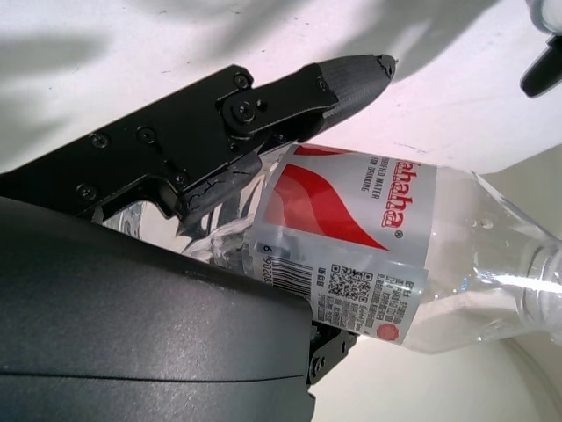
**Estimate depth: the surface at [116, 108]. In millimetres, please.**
265 millimetres

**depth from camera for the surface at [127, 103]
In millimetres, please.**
263 millimetres

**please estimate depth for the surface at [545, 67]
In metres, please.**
0.232 metres

